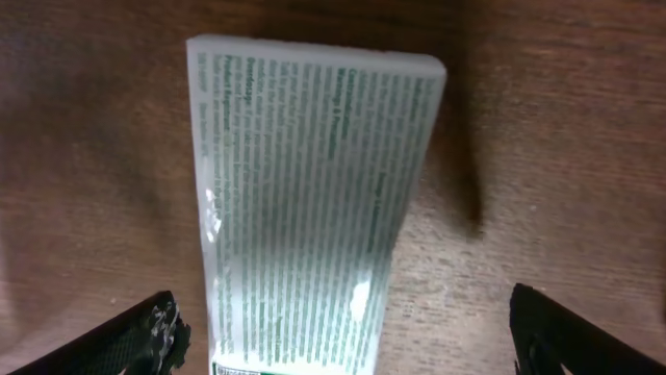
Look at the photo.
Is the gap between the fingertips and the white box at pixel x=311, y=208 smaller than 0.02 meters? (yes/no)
No.

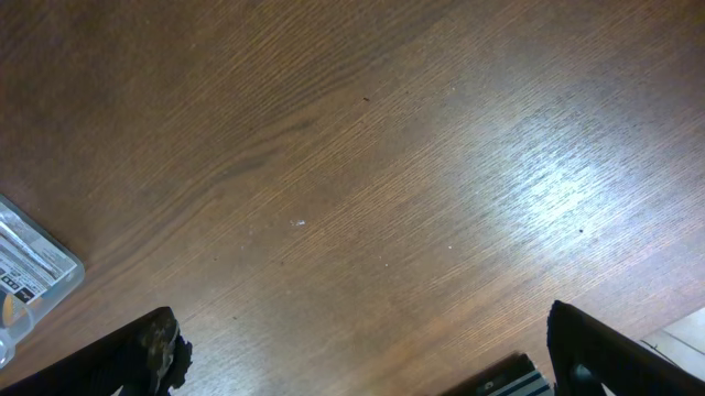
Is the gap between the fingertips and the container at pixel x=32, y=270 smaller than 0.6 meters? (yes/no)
Yes.

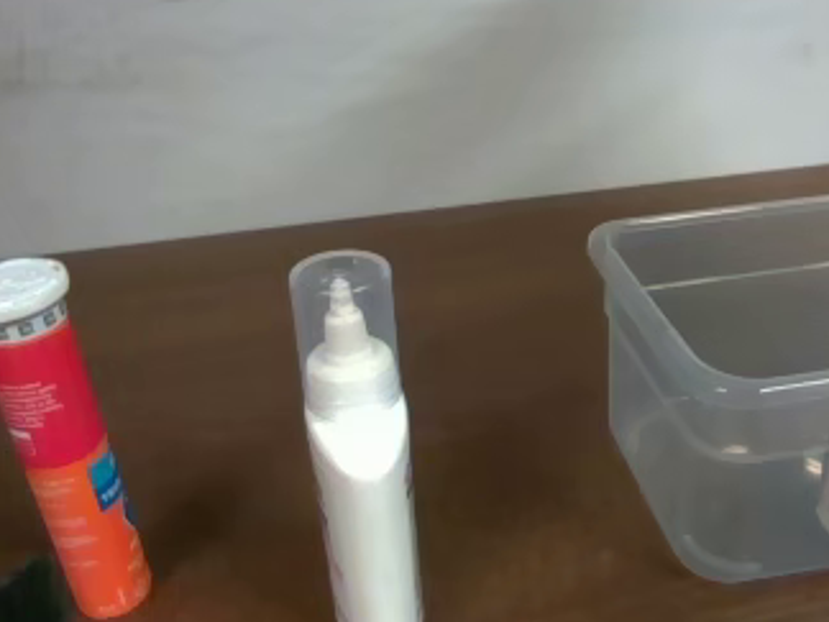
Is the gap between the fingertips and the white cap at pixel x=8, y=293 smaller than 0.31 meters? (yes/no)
Yes.

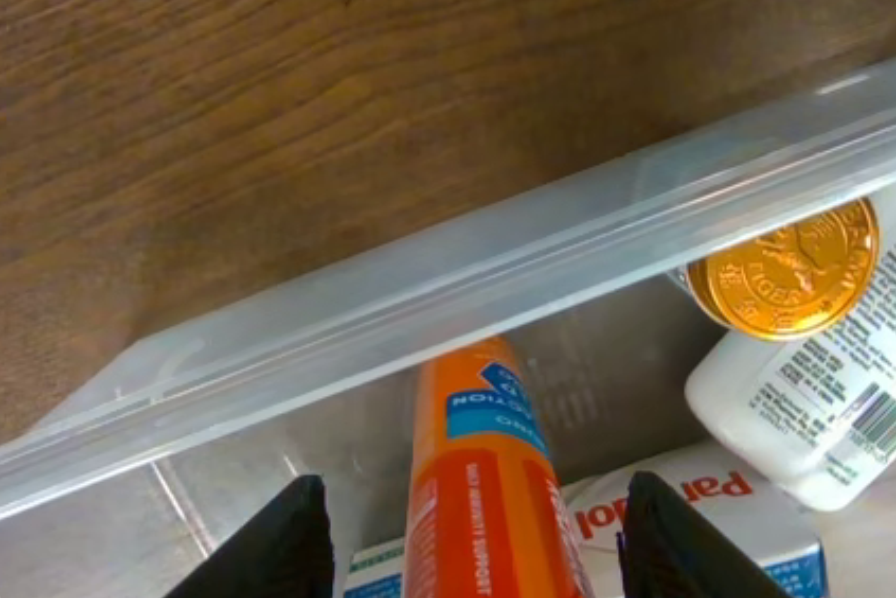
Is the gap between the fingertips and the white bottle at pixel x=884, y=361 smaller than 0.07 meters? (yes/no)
No.

